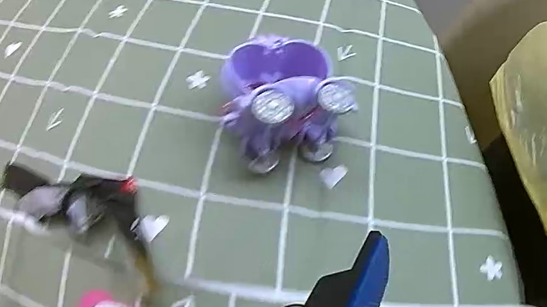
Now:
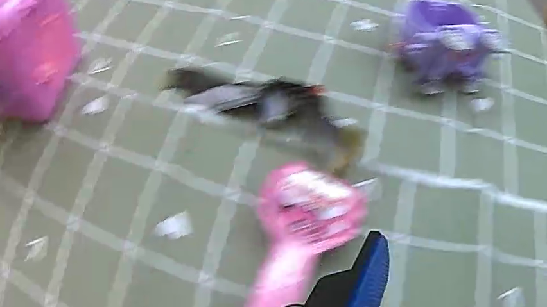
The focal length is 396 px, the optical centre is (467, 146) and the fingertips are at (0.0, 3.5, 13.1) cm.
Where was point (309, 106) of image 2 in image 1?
[113, 210]
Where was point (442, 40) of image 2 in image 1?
[255, 107]
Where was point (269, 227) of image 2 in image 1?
out of view
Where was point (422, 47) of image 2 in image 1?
[234, 118]
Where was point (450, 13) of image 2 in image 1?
[291, 56]
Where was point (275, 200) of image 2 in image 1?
out of view
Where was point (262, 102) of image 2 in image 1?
[68, 208]
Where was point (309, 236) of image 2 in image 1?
out of view
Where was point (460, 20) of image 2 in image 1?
[302, 65]
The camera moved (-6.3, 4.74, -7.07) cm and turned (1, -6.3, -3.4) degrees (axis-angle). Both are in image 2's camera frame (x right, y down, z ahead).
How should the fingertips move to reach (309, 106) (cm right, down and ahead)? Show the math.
Match in image 1: (113, 210)
Lens distortion: too large to triangulate
Depth by eye ≈ 22.4 cm
Right of the camera ≈ -9.5 cm
Down from the camera ≈ -2.4 cm
Offset = (right, down, depth) - fingertips = (-9.5, -2.4, 22.4) - (0.0, 3.5, 13.1) = (-9.5, -5.9, 9.3) cm
Between the fingers? no
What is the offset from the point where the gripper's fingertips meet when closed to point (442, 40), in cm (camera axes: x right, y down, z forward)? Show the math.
Match in image 1: (255, 107)
Lens distortion: too large to triangulate
Depth by eye ≈ 24.4 cm
Right of the camera ≈ -1.6 cm
Down from the camera ≈ -6.7 cm
Offset = (right, down, depth) - fingertips = (-1.6, -6.7, 24.4) - (0.0, 3.5, 13.1) = (-1.6, -10.2, 11.3) cm
Between the fingers? no
